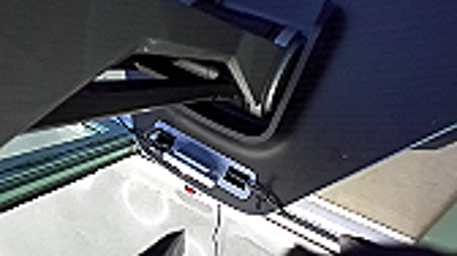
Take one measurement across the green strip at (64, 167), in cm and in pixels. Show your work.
Physical size ≈ 11.7 cm
Edges: (55, 146), (70, 182)
Size in the image = √((70 − 55)² + (182 − 146)²) = 39 px
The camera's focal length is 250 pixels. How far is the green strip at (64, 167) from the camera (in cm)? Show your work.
Distance from the camera = focal length × physical size / size in the image = 250 × 11.7 / 39 = 75.0 cm
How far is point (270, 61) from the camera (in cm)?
28.1
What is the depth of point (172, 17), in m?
0.148
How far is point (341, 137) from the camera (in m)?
0.333
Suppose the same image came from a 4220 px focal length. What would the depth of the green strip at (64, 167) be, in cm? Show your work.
Distance from the camera = focal length × physical size / size in the image = 4220 × 11.7 / 39 = 1266.0 cm
